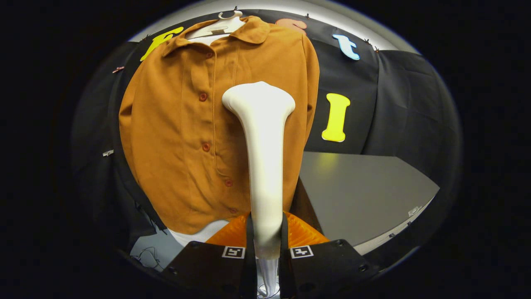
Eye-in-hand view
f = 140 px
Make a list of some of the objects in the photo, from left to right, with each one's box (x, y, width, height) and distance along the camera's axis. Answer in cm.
brown button-up shirt: [119, 16, 200, 218], 21.9 cm
yellow letter: [322, 93, 28, 49], 66.2 cm

